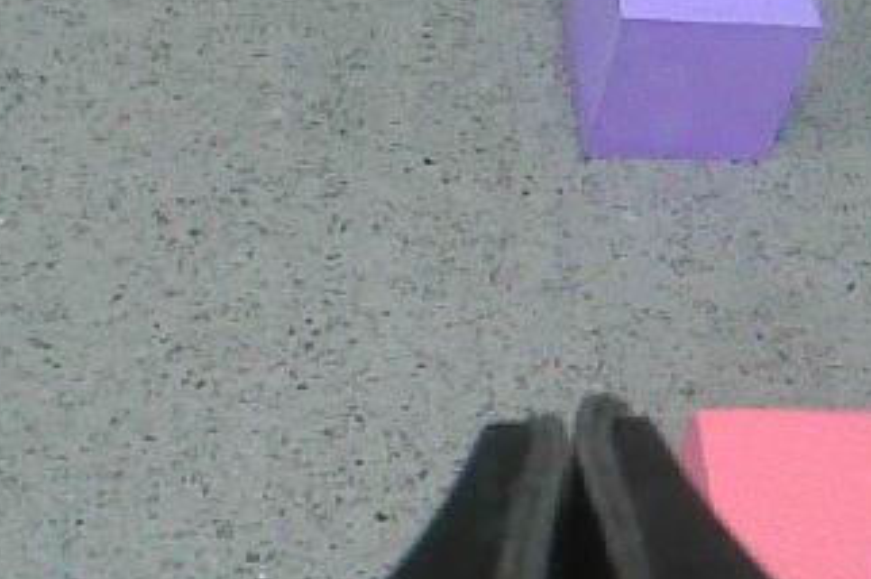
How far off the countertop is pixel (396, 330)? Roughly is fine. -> 0 centimetres
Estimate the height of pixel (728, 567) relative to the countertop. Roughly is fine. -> 22 centimetres
